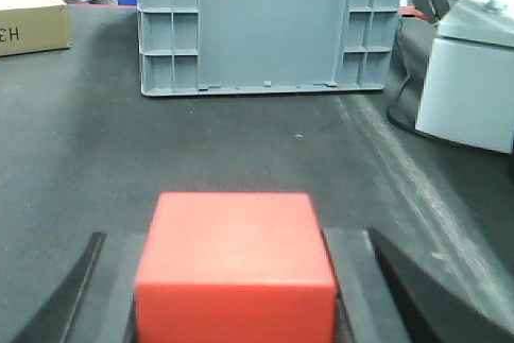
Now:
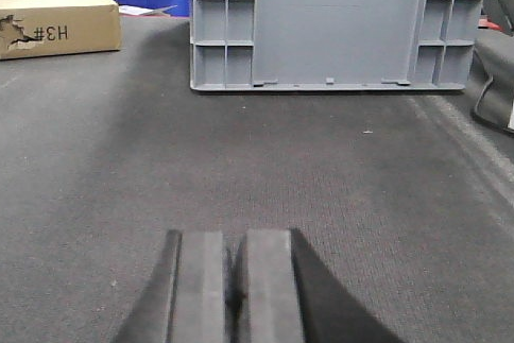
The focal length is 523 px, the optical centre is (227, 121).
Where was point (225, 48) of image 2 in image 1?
[172, 57]
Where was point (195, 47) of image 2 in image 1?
[145, 57]
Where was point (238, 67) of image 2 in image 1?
[185, 73]
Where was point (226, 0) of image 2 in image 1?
[172, 15]
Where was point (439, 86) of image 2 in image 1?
[361, 87]
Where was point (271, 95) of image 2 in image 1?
[215, 98]
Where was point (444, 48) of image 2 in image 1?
[365, 54]
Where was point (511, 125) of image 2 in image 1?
[417, 127]
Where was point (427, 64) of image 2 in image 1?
[351, 68]
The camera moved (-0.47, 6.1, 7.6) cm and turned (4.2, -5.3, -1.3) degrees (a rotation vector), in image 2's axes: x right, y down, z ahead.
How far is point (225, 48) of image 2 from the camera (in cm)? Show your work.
Match in image 1: (172, 57)
Lens distortion: small
Without the rotation = (172, 57) rotated by (-4.2, 5.3, 1.3) degrees = (222, 95)
Parallax in y = 95 - 48 = 47 px
Pixels from centre = 95 - 121 = -26 px
Depth = (focal length * move down - pixels from centre * move ahead) / parallax = (523 * 6.1 - (-26) * 7.6) / 47 = (3190.3 - (-197.6)) / 47 = 3387.9 / 47 = 72.1 cm
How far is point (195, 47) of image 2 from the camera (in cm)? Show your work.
Match in image 1: (145, 57)
Lens distortion: small
Without the rotation = (145, 57) rotated by (-4.2, 5.3, 1.3) degrees = (195, 95)
Parallax in y = 95 - 47 = 48 px
Pixels from centre = 95 - 121 = -26 px
Depth = (focal length * move down - pixels from centre * move ahead) / parallax = (523 * 6.1 - (-26) * 7.6) / 48 = (3190.3 - (-197.6)) / 48 = 3387.9 / 48 = 70.6 cm
